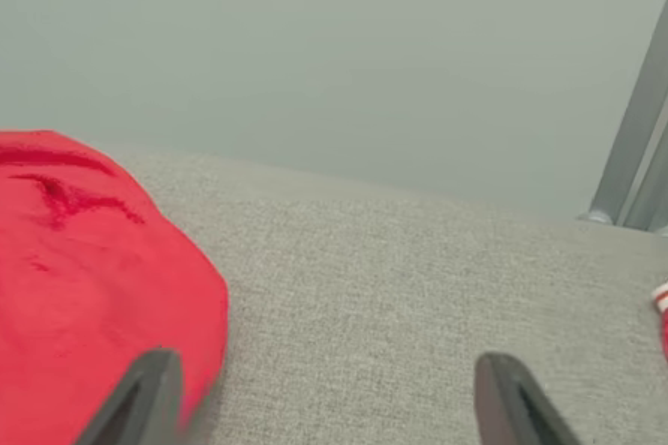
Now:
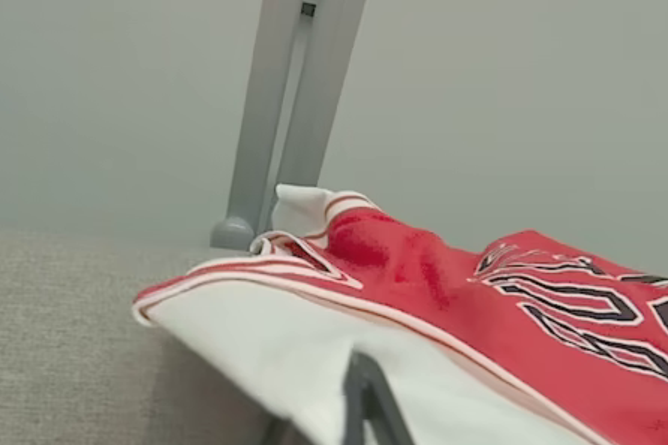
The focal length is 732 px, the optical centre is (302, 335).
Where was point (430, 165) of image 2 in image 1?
out of view
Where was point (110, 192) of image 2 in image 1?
[489, 178]
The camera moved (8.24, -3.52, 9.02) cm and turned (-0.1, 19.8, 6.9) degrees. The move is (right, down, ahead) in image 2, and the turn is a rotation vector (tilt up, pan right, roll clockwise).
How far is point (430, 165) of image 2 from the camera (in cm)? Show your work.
In image 1: out of view, so can't triangulate
Depth ≈ 69.0 cm
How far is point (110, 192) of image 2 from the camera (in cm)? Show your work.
In image 1: (489, 178)
Lens distortion: small
Corrected for the turn = (489, 178) rotated by (0.1, -19.8, -6.9) degrees = (213, 174)
Shift in x = 213 − 110 = 103 px
Pixels from centre = 213 − 302 = -89 px
Depth = (focal length × move right − pixels from centre × move ahead) ÷ shift = (732 × 8.24 − (-89) × 9.02) ÷ 103 = (6031.68 − (-802.78)) ÷ 103 = 6834.46 ÷ 103 = 66.4 cm
